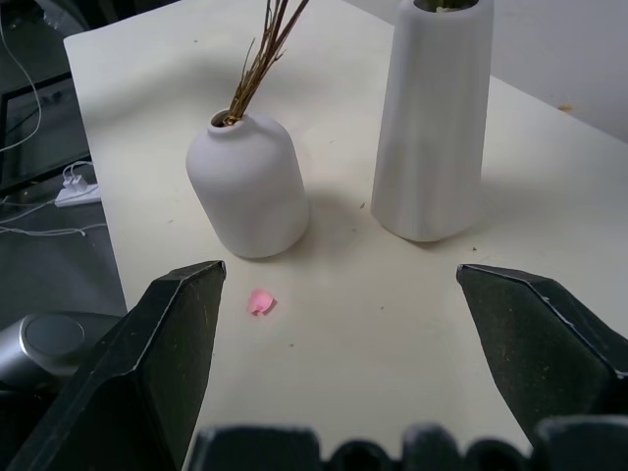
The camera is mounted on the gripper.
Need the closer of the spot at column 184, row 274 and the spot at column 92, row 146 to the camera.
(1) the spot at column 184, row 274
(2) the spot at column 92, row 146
(1) the spot at column 184, row 274
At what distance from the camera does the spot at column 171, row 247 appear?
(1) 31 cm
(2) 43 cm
(1) 31 cm
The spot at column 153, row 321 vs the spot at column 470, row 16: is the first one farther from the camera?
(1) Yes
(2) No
(2) No
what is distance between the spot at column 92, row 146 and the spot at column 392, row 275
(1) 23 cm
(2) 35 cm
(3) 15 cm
(2) 35 cm
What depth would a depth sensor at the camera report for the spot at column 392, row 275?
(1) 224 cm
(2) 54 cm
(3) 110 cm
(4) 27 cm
(4) 27 cm
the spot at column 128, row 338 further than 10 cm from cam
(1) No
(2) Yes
(1) No
